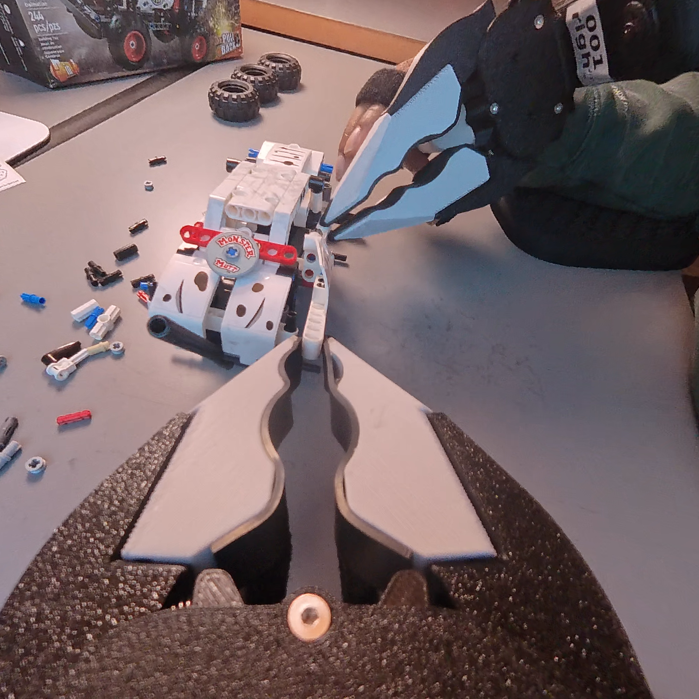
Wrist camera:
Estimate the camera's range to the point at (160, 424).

~19.3 cm

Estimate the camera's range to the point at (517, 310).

~30.4 cm

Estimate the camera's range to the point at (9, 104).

~38.3 cm

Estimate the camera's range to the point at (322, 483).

~18.8 cm

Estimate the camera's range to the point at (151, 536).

~6.1 cm

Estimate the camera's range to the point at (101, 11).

~41.4 cm

